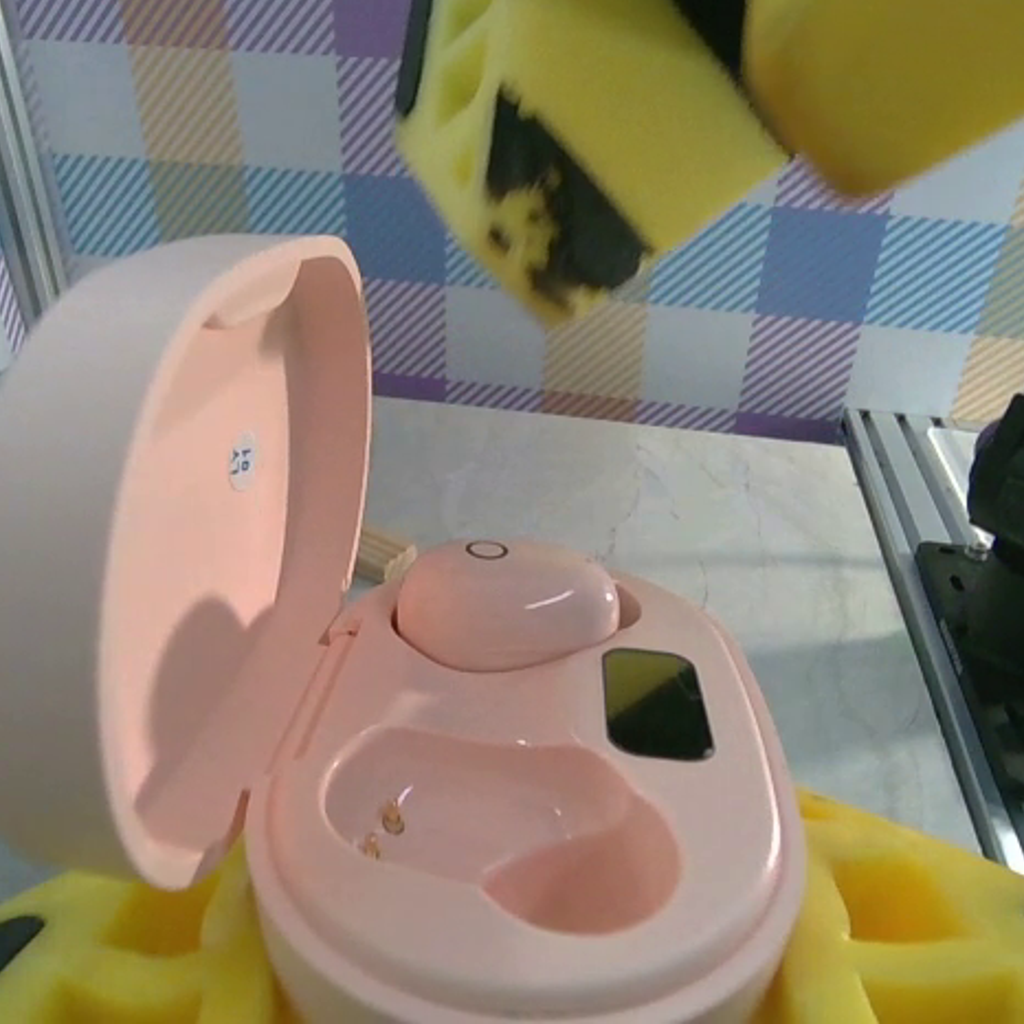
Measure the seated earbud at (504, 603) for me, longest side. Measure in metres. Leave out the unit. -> 0.022
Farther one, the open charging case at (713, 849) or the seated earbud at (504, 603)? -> seated earbud
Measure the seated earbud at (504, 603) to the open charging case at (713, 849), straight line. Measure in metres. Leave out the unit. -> 0.030
